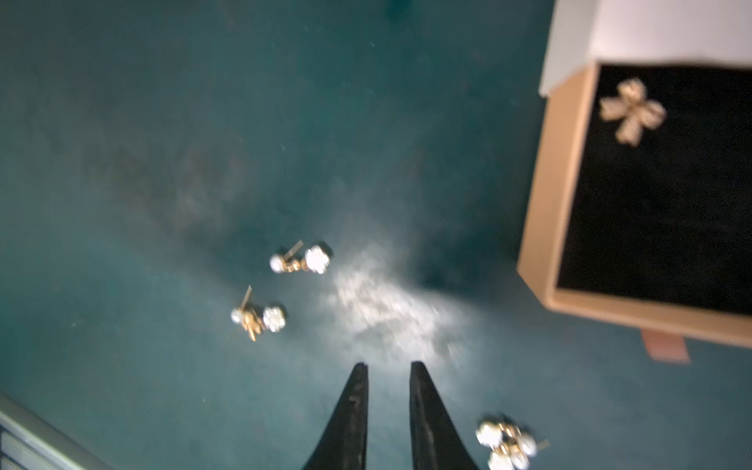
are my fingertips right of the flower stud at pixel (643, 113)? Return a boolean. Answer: False
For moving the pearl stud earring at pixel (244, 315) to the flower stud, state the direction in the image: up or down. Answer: Up
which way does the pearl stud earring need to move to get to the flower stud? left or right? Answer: Right
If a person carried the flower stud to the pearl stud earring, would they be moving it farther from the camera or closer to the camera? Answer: Farther
